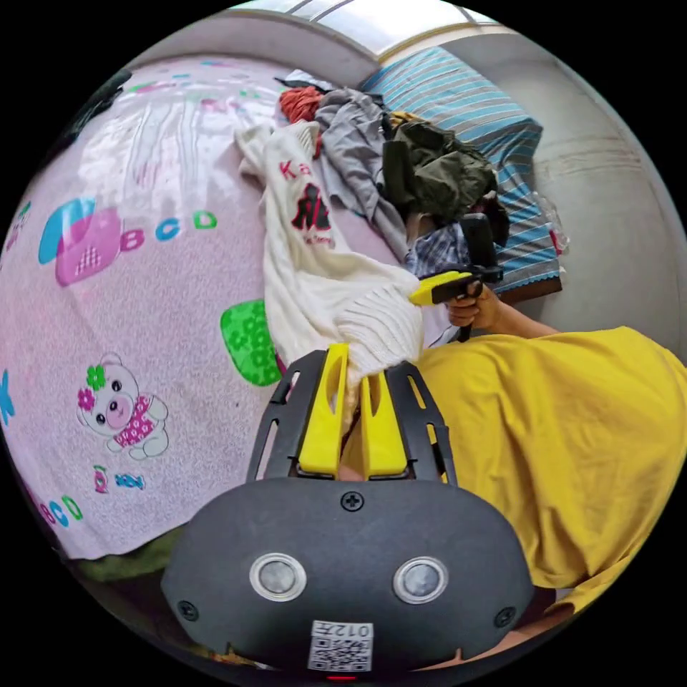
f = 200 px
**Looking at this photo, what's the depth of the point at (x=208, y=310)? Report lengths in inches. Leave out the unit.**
10.4

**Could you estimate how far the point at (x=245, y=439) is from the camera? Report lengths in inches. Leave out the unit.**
10.8

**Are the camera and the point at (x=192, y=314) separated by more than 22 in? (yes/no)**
no

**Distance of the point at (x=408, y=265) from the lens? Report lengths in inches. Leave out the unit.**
28.1

